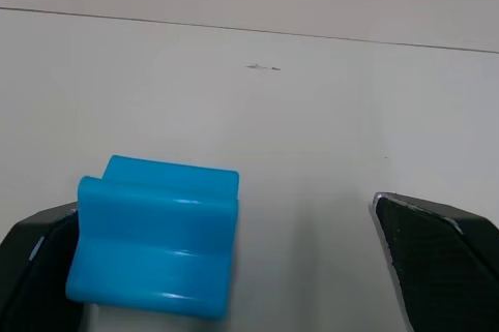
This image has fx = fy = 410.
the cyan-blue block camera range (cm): 7.9
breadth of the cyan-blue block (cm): 3.0
